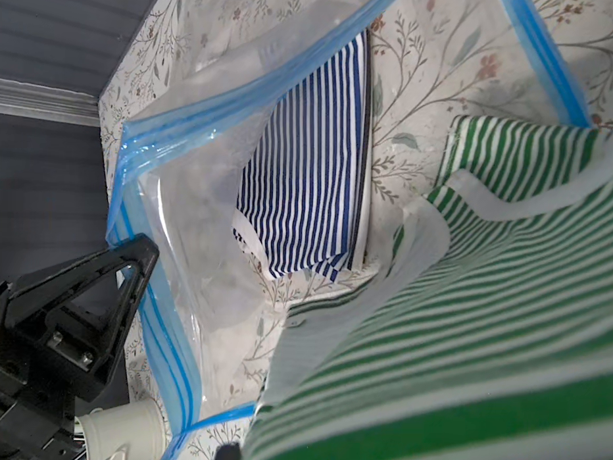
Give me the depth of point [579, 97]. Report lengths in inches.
10.6 in
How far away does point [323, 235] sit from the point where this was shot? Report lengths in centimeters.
39.4 cm
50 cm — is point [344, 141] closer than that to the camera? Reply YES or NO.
YES
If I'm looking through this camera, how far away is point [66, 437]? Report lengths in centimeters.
21.3 cm
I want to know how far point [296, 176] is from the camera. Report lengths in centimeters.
42.3 cm
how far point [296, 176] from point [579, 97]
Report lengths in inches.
8.9 in
